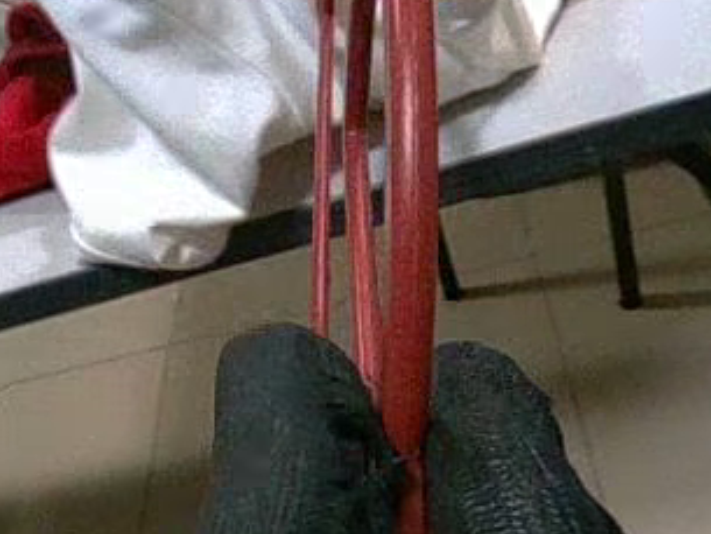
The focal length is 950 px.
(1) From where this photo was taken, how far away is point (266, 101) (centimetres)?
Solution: 30.3 cm
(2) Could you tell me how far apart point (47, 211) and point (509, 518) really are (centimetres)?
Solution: 33.8 cm
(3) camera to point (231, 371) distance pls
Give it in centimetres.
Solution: 8.2 cm
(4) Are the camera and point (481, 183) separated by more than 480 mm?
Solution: No
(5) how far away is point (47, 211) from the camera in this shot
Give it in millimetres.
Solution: 374 mm
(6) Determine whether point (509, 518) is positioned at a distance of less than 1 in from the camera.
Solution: No
